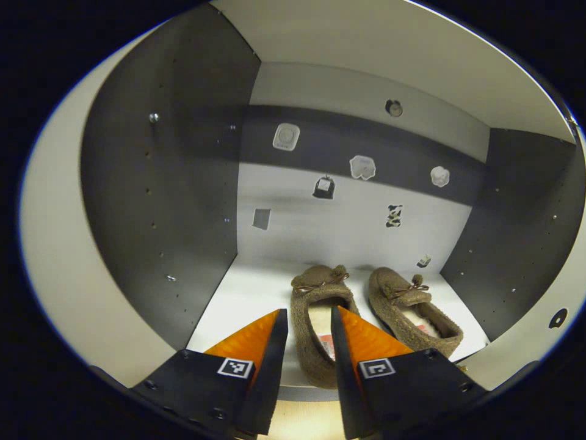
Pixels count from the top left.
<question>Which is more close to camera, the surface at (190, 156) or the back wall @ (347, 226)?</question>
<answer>The surface at (190, 156).</answer>
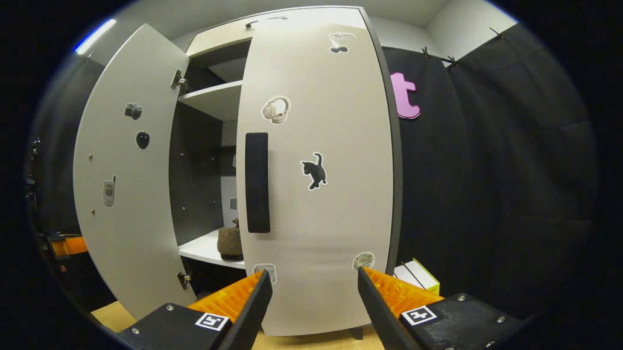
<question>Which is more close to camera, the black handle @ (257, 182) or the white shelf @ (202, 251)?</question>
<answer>The black handle.</answer>
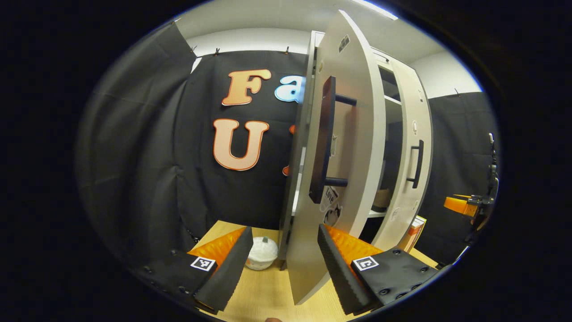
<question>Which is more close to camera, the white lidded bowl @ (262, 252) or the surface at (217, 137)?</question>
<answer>The white lidded bowl @ (262, 252).</answer>
